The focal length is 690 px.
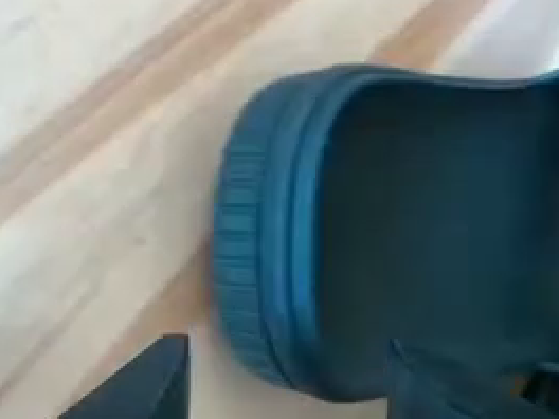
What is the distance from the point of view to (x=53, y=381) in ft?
0.398

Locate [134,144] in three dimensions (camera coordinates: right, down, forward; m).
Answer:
(-0.029, -0.013, 0.136)

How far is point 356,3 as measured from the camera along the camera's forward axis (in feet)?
0.636

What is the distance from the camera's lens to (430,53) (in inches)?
8.83

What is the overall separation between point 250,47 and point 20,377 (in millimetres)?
90

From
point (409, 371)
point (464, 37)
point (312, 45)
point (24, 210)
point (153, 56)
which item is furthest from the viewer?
point (464, 37)

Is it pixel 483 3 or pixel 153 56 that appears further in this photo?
pixel 483 3

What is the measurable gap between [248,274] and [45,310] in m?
0.041

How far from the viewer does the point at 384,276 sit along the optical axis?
17.7 centimetres

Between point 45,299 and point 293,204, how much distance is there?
0.169 feet

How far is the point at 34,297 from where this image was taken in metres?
0.119

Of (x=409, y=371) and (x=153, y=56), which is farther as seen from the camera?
(x=153, y=56)

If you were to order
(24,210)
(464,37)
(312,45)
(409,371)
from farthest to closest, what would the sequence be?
(464,37), (312,45), (24,210), (409,371)

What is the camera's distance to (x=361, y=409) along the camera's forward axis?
0.637ft

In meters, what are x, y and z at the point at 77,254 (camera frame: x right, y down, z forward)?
(-0.038, 0.008, 0.125)

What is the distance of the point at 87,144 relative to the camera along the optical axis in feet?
0.418

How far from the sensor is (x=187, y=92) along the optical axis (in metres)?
0.147

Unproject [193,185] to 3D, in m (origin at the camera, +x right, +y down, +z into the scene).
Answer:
(-0.019, -0.005, 0.147)

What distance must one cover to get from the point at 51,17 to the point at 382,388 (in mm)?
113

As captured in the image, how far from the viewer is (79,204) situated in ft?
0.414

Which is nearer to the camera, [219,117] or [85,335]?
[85,335]

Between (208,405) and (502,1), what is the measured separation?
7.57 inches

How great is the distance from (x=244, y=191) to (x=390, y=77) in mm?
46
